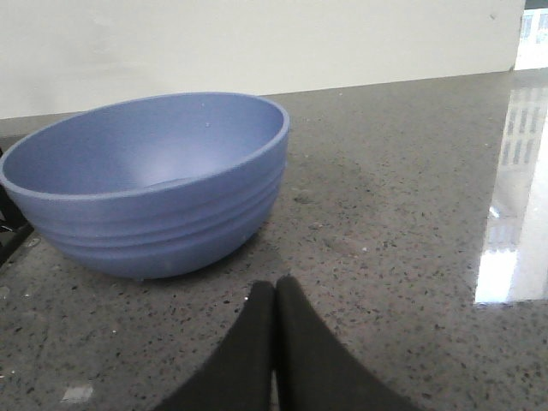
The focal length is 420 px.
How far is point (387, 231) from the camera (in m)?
0.253
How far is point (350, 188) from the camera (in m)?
0.305
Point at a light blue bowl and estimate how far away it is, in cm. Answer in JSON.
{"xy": [163, 210], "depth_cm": 16.9}
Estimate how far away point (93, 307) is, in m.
0.217
